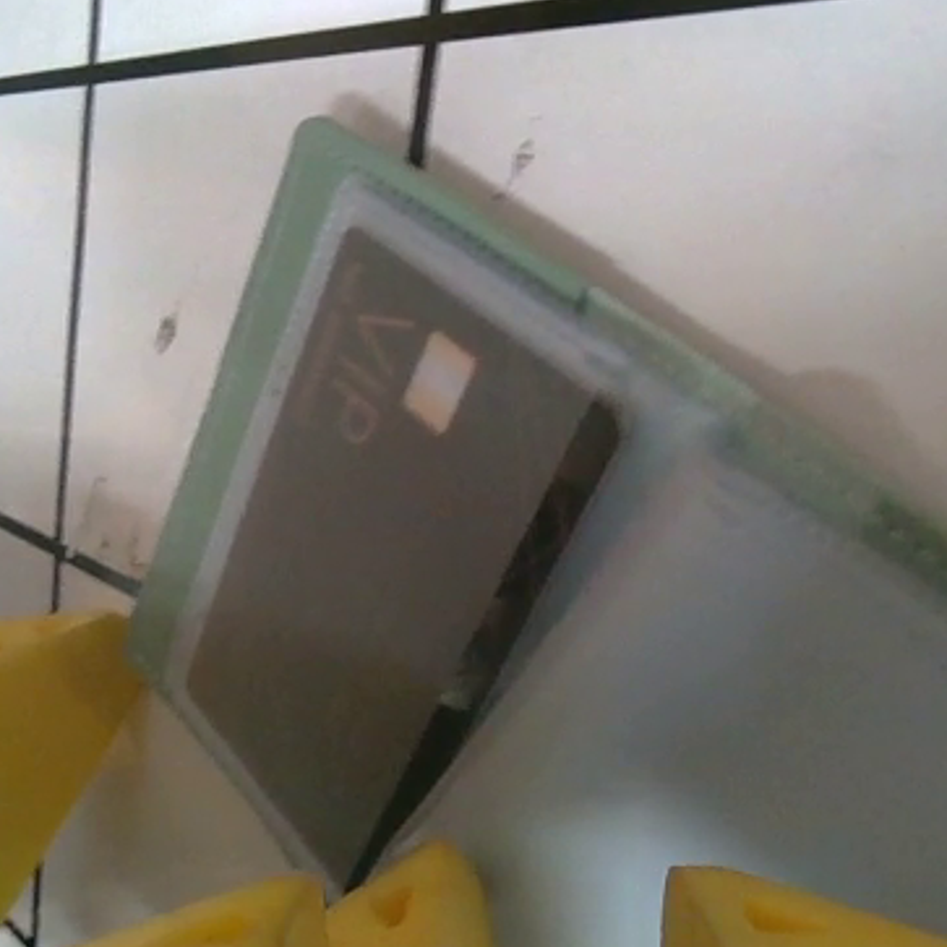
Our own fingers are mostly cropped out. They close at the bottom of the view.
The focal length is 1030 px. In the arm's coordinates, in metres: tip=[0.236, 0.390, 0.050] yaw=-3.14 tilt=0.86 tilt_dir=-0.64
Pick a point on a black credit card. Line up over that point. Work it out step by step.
Black credit card: pixel (434, 460)
Where the gripper would land: (689, 849)
Gap right in the picture ≈ -0.035 m
Gap up in the picture ≈ 0.046 m
Picture right, in the arm's axes = (cos(yaw), sin(yaw)) = (cos(-3.14), sin(-3.14)) = (-1.000, -0.002)
Picture up, in the arm's axes = (-sin(yaw), cos(yaw)) = (0.002, -1.000)
Move = gap right × picture right + gap up × picture up = -0.035 × (-1.000, -0.002) + 0.046 × (0.002, -1.000) = (0.035, -0.046) m
New position = tip + move = (0.236, 0.390) + (0.035, -0.046) = (0.271, 0.344) m
Distance to move = √(0.035² + (-0.046)²) = 0.058 m
Lined up to begin with (within 0.02 m)? 0.058 ≥ 0.02, so no
